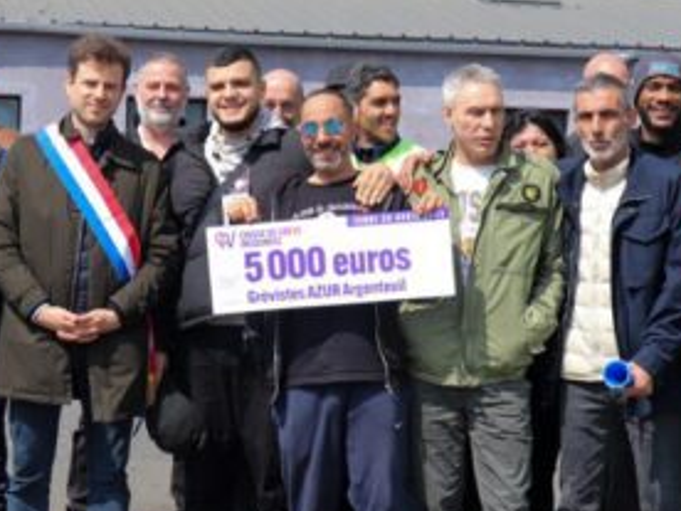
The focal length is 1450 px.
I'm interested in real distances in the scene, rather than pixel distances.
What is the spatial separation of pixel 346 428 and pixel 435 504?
413 millimetres

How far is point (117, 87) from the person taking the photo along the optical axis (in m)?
5.39

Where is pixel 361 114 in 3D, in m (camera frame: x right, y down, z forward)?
(0.08, -0.52, 5.35)

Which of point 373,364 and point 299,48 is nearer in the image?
point 373,364

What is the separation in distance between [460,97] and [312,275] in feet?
2.66

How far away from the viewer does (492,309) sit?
16.4ft

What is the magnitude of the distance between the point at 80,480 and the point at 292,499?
65.4 inches

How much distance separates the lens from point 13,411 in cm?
531

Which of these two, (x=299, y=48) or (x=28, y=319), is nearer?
(x=28, y=319)

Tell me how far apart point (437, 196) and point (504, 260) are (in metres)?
0.32

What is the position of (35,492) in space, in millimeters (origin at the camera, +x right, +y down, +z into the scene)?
(-1119, 867, 5319)

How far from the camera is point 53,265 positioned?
5252 mm

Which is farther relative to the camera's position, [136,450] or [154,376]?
[136,450]

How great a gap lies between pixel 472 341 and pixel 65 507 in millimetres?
3163

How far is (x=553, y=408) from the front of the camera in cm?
546

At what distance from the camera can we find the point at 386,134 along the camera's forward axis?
5.39 metres

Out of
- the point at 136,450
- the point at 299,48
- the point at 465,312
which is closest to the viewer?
the point at 465,312

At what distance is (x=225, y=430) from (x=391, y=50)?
1397 centimetres

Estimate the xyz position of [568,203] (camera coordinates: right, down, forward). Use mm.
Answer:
(812, -187, 5197)

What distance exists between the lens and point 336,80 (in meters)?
5.50

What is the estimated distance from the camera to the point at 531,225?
5.05 m

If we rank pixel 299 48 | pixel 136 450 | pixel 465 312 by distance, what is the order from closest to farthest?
1. pixel 465 312
2. pixel 136 450
3. pixel 299 48

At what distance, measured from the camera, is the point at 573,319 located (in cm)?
512
